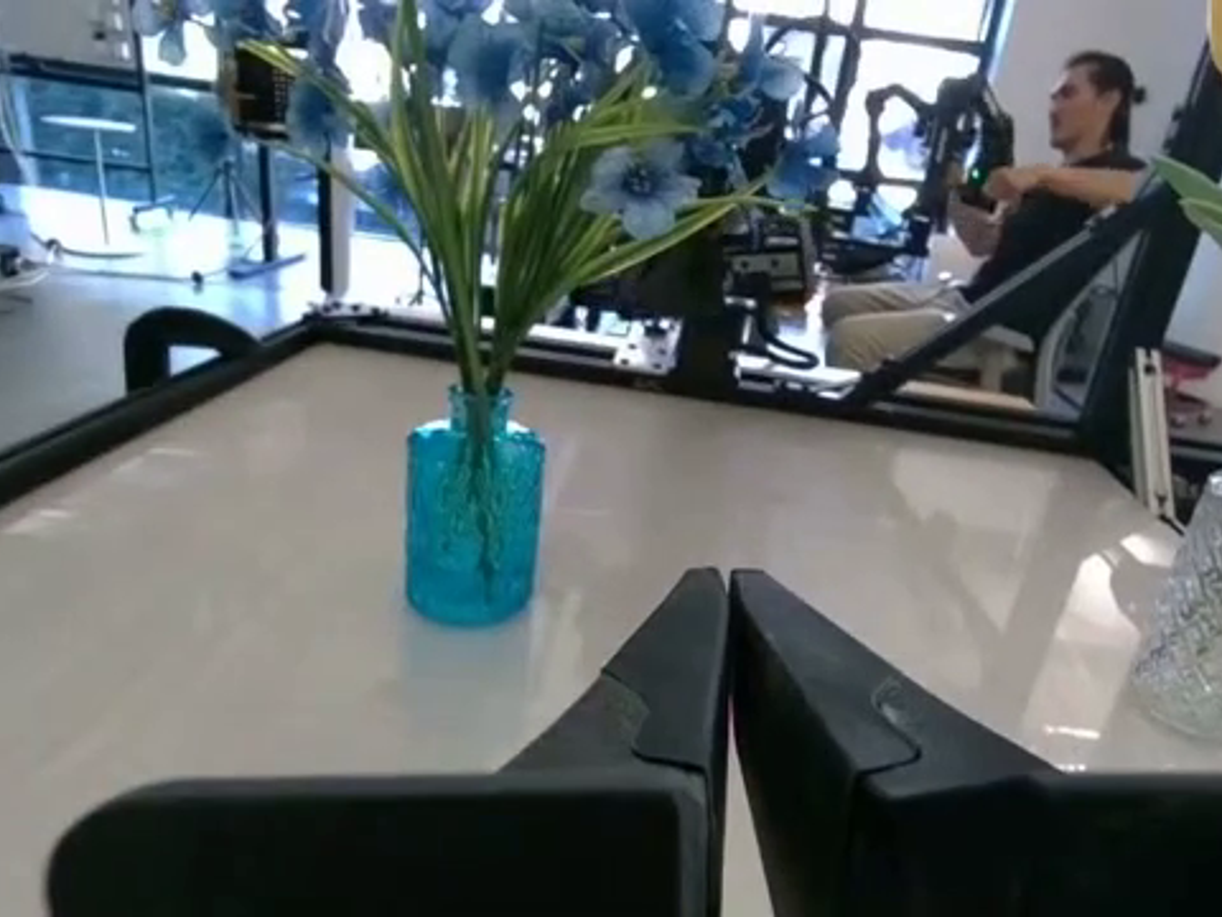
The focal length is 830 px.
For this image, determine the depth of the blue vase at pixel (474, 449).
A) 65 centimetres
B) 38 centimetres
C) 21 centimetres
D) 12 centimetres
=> B
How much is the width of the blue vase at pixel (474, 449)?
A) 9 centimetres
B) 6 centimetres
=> B
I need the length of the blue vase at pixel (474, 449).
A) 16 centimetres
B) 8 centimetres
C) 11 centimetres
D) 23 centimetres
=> C
